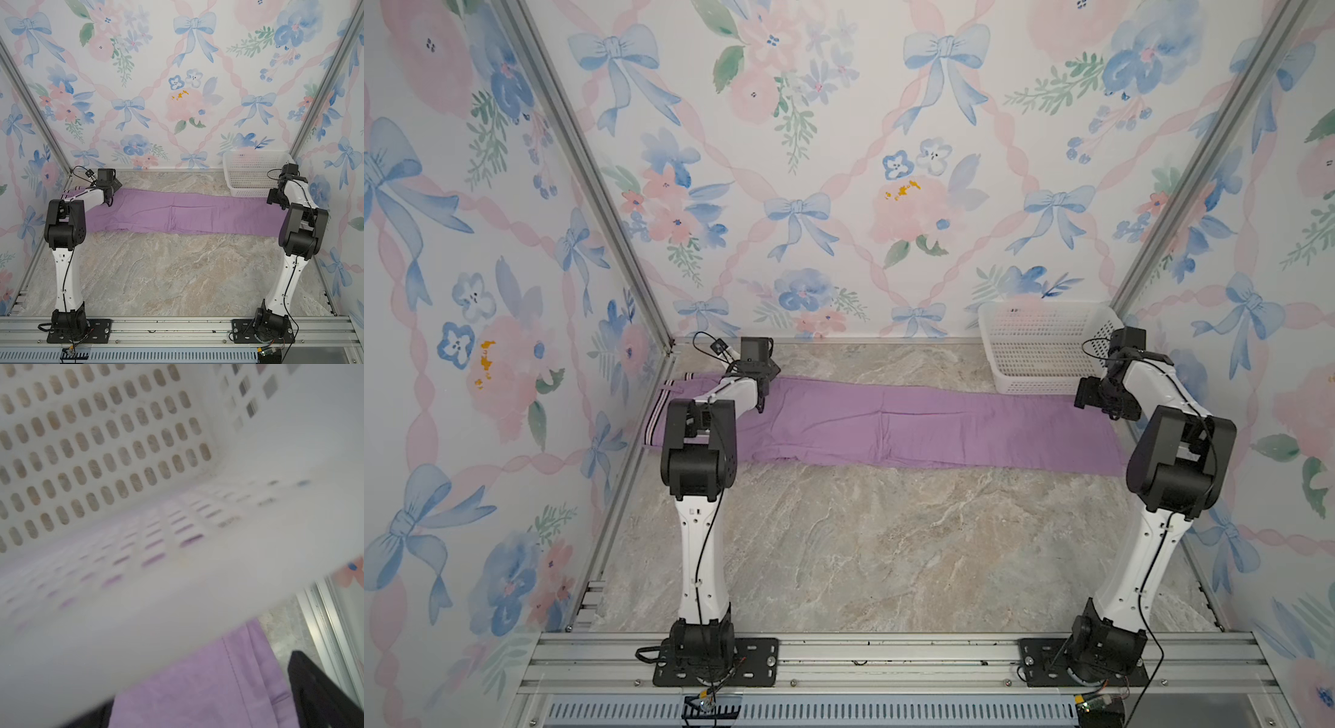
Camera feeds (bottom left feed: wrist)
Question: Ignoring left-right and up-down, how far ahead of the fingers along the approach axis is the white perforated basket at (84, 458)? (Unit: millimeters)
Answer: 68 millimeters ahead.

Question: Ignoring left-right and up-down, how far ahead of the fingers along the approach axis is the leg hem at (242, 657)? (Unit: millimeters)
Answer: 37 millimeters ahead.

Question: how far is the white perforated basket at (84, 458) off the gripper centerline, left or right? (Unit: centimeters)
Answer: Best guess: 7.5 centimeters to the left.

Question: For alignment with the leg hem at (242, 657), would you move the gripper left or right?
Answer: Right.

